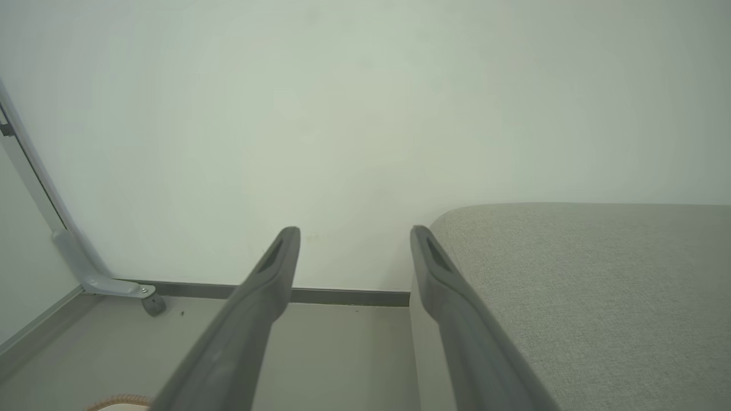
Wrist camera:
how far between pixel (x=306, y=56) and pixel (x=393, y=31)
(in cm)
14.5 centimetres
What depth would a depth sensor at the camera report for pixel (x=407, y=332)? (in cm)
65.1 centimetres
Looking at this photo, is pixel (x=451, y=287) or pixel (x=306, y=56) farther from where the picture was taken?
Pixel (x=306, y=56)
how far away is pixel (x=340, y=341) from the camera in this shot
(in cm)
63.7 centimetres
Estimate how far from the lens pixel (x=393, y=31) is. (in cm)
42.6 centimetres
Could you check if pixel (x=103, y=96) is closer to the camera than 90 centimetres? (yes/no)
Yes
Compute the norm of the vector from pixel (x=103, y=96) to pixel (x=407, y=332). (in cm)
80.0 centimetres
